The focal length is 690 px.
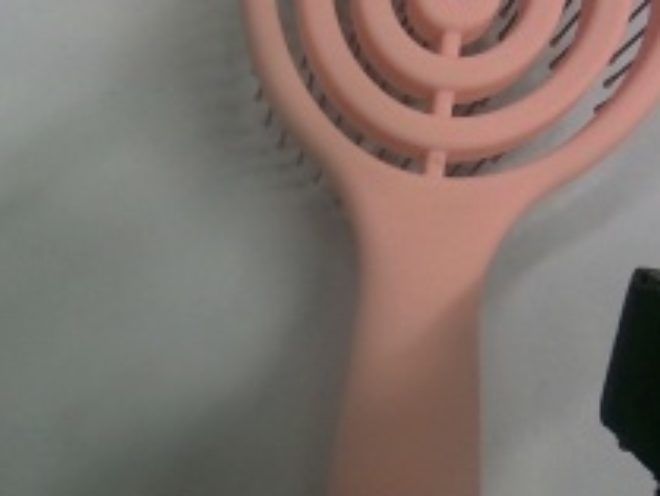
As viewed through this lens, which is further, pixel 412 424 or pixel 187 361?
pixel 187 361

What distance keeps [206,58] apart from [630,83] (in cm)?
7.8

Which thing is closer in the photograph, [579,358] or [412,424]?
[412,424]

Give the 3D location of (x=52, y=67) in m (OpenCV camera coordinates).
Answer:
(-0.059, -0.039, 0.139)

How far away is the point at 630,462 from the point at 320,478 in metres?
0.057

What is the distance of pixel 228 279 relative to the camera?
13.5cm

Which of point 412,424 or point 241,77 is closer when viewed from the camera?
point 412,424

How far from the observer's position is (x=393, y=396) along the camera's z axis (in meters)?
0.109

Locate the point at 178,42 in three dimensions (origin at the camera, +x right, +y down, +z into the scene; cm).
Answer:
(-3.2, -4.4, 14.4)

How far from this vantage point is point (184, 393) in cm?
12.9

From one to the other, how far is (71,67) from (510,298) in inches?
3.99

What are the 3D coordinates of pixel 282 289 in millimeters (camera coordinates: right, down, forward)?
(-10, 8, 136)

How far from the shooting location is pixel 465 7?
118mm

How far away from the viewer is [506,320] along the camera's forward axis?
0.140 metres

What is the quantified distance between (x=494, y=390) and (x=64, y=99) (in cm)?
10.4

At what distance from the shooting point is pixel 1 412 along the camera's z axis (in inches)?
4.90

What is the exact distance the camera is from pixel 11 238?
5.17 inches

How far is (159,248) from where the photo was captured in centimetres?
13.4

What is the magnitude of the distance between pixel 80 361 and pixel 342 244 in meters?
0.057

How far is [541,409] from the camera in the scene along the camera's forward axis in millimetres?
137

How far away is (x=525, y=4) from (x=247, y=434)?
0.089 m
